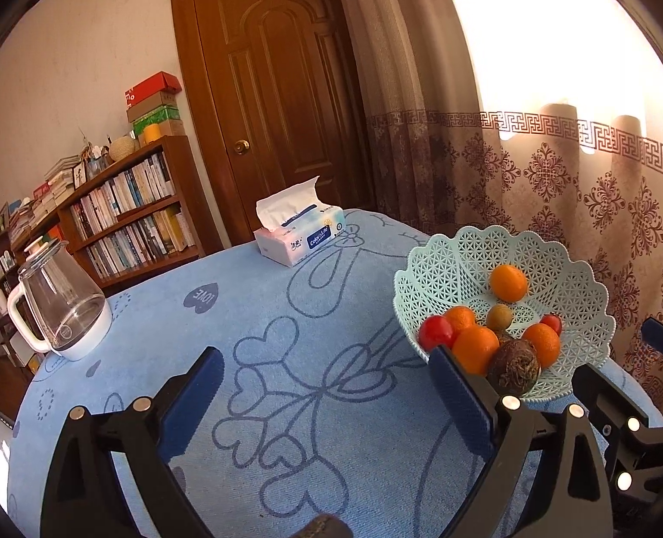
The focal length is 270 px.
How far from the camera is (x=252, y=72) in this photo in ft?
3.134

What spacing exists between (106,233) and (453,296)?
57.93 inches

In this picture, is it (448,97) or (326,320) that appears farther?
(448,97)

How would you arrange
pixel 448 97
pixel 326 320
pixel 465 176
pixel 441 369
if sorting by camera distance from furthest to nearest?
pixel 465 176
pixel 448 97
pixel 326 320
pixel 441 369

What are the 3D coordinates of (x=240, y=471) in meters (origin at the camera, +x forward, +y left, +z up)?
(0.149, 0.069, -0.154)

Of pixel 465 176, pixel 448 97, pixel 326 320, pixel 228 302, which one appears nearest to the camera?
pixel 326 320

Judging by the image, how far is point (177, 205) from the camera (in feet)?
3.380

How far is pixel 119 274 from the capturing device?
1102 millimetres

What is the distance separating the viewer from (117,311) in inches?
14.75

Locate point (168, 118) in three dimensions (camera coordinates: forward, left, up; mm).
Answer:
(868, 716, 673)

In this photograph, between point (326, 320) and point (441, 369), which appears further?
point (326, 320)

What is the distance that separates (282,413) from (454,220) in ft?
3.001

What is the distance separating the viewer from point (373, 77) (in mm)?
790

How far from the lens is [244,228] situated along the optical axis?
4.310ft

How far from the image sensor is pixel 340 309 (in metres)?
0.294

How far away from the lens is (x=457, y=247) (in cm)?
27.9

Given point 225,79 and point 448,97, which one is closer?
point 448,97

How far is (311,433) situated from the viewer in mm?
175

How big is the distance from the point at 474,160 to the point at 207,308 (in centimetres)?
88.0

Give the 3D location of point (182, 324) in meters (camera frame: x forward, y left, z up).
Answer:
(0.318, 0.205, -0.076)

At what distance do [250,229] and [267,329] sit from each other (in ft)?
3.698

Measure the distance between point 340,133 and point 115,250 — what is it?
1.314 m

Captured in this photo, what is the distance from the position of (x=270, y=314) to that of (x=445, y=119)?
832 millimetres
